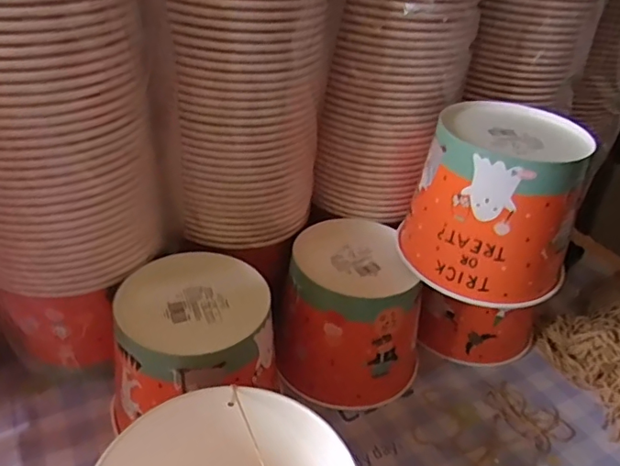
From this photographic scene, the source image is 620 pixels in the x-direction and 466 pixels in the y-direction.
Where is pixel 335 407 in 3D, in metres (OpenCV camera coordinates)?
(0.026, 0.177, 0.529)

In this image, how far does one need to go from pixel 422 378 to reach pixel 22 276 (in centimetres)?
40.6

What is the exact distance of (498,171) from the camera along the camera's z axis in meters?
0.41

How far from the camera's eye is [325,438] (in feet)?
1.16

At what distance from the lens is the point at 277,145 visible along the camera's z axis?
46.2 cm

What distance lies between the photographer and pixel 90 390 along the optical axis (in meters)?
0.52

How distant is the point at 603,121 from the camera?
75.2 cm

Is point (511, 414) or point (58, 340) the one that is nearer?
point (58, 340)

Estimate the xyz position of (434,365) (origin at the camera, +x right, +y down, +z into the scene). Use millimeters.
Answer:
(140, 150, 590)

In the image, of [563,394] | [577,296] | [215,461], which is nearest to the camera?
[215,461]

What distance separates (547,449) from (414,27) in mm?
420

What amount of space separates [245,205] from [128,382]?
18.2cm

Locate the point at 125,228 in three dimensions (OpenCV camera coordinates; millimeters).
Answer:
(-157, -4, 444)

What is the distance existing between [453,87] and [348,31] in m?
0.12

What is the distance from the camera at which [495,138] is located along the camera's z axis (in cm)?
46.6

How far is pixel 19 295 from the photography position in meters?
0.44

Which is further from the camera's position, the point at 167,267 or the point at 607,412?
the point at 607,412

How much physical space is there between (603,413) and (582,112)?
436 mm

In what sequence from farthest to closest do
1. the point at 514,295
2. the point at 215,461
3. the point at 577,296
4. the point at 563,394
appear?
the point at 577,296 > the point at 563,394 > the point at 514,295 > the point at 215,461

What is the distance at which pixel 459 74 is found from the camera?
0.52 metres

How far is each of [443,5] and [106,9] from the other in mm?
275

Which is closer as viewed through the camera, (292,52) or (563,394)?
(292,52)

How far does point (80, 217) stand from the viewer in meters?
0.40
